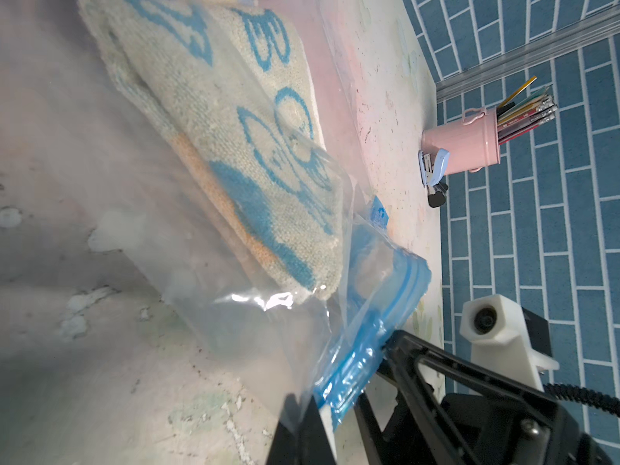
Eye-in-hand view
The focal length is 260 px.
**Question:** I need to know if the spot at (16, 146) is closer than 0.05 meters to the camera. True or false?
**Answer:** false

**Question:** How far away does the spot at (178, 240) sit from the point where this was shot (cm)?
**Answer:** I'd say 12.6 centimeters.

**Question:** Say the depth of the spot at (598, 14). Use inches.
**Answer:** Looks like 21.6 inches.

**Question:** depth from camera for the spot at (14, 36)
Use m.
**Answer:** Somewhere near 0.089 meters.

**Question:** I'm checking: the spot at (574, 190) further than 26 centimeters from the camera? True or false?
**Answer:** true

